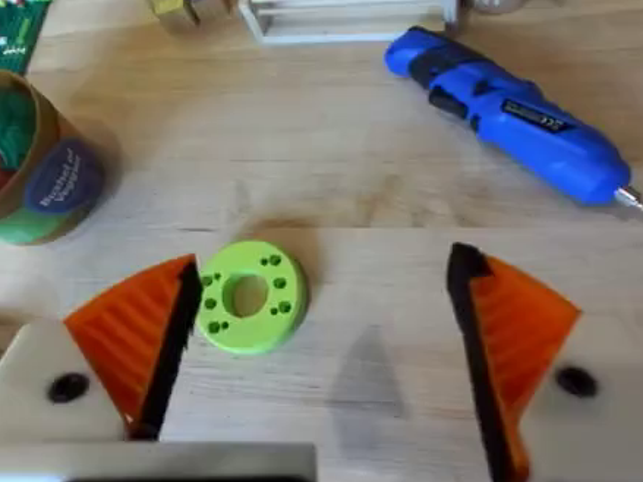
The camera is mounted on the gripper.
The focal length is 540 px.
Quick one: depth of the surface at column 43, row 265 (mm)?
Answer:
498 millimetres
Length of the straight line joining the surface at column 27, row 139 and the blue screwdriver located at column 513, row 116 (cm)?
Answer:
38.3 centimetres
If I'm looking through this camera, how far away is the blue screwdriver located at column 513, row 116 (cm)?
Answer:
39.4 centimetres
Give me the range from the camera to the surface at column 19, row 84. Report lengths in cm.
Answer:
44.1 centimetres
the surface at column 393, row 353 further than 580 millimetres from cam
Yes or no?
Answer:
No
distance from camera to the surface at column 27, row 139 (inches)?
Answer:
17.1 inches
